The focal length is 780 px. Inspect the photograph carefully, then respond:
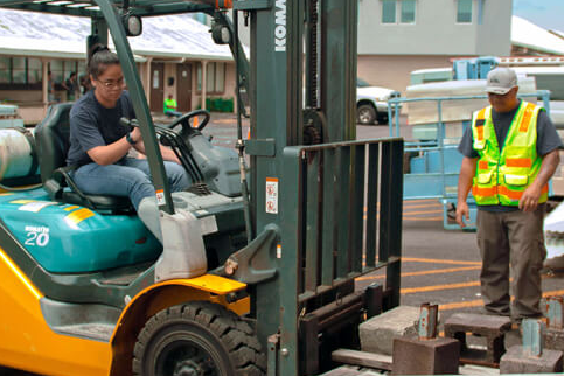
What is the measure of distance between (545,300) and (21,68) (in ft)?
97.5

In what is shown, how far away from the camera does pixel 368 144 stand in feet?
14.0

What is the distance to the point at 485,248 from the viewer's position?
5.87 metres

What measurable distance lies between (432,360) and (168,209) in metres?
1.53

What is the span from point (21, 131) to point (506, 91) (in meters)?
3.38

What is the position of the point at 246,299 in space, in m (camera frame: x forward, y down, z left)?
(4.73, 0.67, 0.21)

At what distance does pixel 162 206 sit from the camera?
13.4ft

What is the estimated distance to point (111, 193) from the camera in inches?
184

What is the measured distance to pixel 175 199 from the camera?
169 inches

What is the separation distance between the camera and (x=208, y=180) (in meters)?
4.62

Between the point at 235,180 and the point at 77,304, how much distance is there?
1171 millimetres

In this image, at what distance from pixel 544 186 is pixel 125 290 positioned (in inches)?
118

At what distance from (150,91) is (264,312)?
32.8 m

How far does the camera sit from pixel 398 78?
45441 millimetres

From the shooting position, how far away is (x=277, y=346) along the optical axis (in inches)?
149

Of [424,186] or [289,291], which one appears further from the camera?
[424,186]

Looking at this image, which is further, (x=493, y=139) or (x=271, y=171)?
(x=493, y=139)

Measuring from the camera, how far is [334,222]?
400 centimetres

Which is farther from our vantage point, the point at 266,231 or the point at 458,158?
the point at 458,158

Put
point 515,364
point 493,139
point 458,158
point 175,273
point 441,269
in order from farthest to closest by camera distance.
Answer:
1. point 458,158
2. point 441,269
3. point 493,139
4. point 175,273
5. point 515,364

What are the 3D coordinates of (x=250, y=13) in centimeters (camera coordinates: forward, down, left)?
(396, -89, 16)

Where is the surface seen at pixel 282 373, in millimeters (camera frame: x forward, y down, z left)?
(3767, 891, 0)

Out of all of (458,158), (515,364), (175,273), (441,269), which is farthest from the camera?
(458,158)
